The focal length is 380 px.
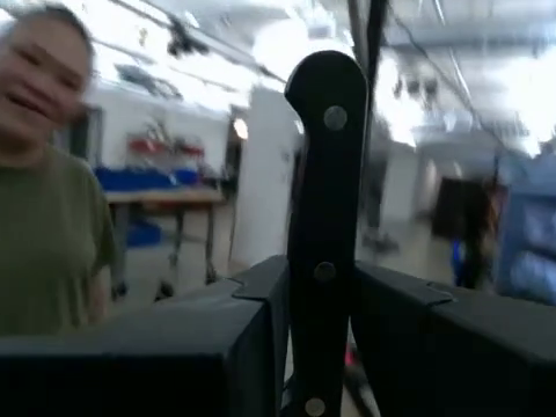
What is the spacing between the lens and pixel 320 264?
0.315ft

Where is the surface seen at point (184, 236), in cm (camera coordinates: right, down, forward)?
(-100.0, 30.6, 408.3)

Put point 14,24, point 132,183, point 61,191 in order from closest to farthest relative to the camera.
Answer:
point 14,24 → point 61,191 → point 132,183

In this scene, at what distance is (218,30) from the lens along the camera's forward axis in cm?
412.2

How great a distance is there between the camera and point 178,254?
4.01 meters

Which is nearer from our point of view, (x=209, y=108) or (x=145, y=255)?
(x=145, y=255)

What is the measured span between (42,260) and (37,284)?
4.3cm

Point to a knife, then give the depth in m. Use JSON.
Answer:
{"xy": [321, 198], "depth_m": 0.095}

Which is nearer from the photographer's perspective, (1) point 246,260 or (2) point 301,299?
(2) point 301,299

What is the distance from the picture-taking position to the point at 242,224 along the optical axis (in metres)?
4.49

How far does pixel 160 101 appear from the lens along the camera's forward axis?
464.8 centimetres

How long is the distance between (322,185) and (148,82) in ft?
16.36

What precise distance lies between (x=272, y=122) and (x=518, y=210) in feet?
11.10

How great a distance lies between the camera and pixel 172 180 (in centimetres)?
384.7

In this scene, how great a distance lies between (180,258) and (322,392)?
4.08m

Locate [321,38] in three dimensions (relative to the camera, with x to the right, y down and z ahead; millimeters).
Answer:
(503, -1955, 4333)

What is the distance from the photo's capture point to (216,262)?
4330 millimetres

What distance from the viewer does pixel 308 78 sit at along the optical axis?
0.09 meters
